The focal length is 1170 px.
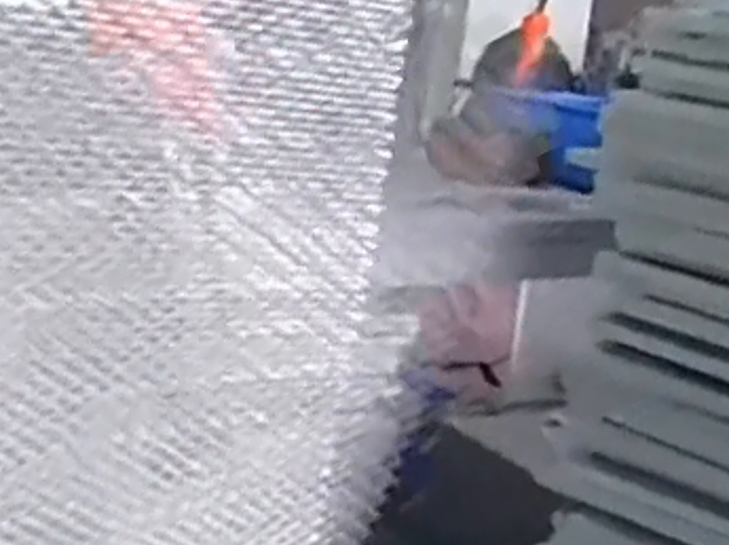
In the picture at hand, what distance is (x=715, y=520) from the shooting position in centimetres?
68.6

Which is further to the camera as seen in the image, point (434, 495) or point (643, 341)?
point (434, 495)

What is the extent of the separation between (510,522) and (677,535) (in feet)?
1.94

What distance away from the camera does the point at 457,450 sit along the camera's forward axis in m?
1.31

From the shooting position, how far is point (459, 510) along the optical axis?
1340mm

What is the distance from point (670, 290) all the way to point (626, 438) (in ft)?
0.34

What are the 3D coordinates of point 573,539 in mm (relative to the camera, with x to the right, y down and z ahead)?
(131, 167, 751)

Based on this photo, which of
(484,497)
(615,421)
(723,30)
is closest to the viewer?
(723,30)

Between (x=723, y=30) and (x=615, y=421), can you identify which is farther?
(x=615, y=421)

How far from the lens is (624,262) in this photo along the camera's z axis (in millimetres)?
720

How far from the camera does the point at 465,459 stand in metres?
1.31

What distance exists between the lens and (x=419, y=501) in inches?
54.42

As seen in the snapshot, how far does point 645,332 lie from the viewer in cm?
69.2

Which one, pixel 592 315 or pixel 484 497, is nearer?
pixel 592 315

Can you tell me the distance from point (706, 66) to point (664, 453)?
0.749 ft

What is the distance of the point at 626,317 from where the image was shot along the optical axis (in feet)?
2.31

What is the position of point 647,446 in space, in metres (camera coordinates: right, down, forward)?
(0.171, 0.105, 0.725)

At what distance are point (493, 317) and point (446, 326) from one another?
0.421 feet

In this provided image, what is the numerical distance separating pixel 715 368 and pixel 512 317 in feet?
3.87

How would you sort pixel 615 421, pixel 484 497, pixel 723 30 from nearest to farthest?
pixel 723 30 < pixel 615 421 < pixel 484 497

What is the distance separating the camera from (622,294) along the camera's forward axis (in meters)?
0.71

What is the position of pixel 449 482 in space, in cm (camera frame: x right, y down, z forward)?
(9.5, 23.6, 134.1)

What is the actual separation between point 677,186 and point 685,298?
0.227 ft
